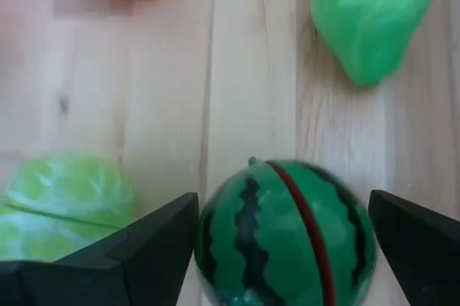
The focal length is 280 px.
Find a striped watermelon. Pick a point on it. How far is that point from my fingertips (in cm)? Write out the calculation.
Where the fingertips would meet: at (285, 201), depth: about 10.9 cm
Striped watermelon: at (282, 233), depth: about 7.6 cm
Ahead = object depth - fingertip depth = 7.6 - 10.9 = -3.3 cm
Right of the fingertips: about -0.4 cm
Down from the fingertips: about 0.3 cm
Total distance = sqrt(ahead^2 + right^2 + down^2) = sqrt((-3.3)^2 + (-0.4)^2 + 0.3^2) = 3.3 cm
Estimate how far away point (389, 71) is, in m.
0.122
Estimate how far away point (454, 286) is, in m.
0.065
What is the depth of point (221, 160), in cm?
13.5
